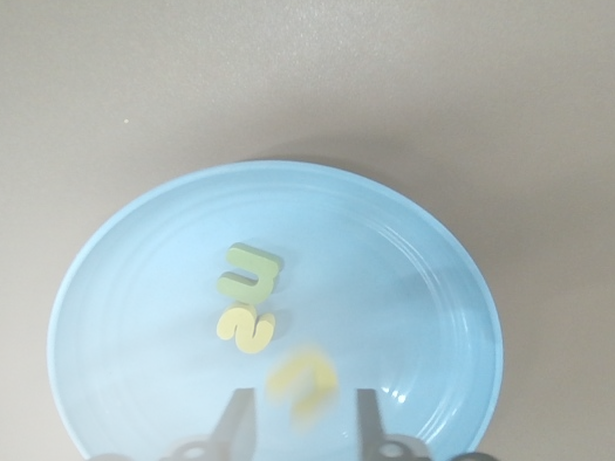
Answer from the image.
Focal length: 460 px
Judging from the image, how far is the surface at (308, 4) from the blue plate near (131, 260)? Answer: Around 0.125 m
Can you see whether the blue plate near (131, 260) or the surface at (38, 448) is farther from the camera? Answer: The surface at (38, 448)
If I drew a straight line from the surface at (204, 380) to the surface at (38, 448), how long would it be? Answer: Around 0.102 m
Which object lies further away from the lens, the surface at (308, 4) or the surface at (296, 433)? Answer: The surface at (296, 433)
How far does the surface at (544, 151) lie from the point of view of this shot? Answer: Around 0.191 m
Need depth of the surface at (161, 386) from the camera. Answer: Around 0.218 m
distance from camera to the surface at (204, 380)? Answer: Around 0.219 m
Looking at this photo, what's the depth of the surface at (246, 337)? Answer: Around 0.204 m
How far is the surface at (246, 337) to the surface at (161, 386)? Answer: Around 0.052 m
